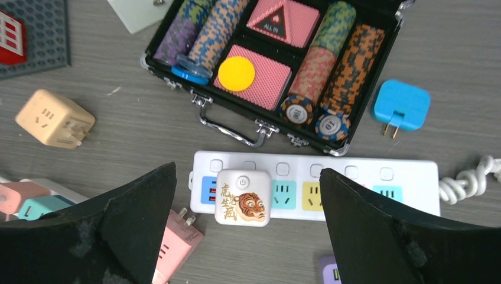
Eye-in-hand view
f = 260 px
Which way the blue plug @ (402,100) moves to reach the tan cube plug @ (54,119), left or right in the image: left.
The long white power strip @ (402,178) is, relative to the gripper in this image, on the right.
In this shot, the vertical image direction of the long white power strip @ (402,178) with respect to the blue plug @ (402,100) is down.
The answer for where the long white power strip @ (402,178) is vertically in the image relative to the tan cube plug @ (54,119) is down.
